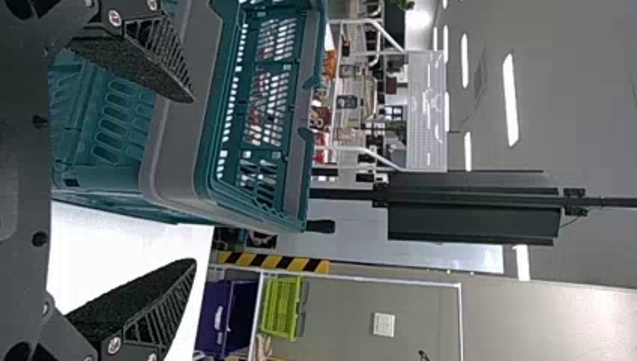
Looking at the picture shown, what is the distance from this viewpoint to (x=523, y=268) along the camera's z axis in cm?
330.7

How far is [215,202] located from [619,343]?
2385mm

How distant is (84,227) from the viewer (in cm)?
43.1

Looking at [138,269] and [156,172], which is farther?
[138,269]

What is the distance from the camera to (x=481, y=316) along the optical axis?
1899 millimetres

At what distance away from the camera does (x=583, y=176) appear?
2.666 metres

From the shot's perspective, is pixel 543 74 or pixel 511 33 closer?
pixel 543 74

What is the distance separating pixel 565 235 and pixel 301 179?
3.155m

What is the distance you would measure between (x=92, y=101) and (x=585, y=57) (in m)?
3.754

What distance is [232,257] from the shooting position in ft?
7.518

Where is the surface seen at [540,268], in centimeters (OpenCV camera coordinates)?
(212.4, 87.6, 316.9)

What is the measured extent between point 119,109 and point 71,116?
0.040m

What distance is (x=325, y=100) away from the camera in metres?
1.782

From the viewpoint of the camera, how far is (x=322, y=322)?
2.064 meters

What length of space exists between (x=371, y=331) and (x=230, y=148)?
177.9 centimetres

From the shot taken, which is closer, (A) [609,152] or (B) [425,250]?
(B) [425,250]

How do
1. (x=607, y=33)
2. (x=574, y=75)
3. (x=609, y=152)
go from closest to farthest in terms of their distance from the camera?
(x=609, y=152)
(x=607, y=33)
(x=574, y=75)

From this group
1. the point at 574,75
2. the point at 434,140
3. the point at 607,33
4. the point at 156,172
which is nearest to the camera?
the point at 156,172

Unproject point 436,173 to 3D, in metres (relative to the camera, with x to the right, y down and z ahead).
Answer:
(0.535, -0.025, 1.543)

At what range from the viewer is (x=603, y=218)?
93.08 inches

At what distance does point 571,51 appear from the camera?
3.075 meters

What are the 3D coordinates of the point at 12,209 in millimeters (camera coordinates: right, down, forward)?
(-80, 8, 83)

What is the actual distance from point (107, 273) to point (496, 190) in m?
1.400
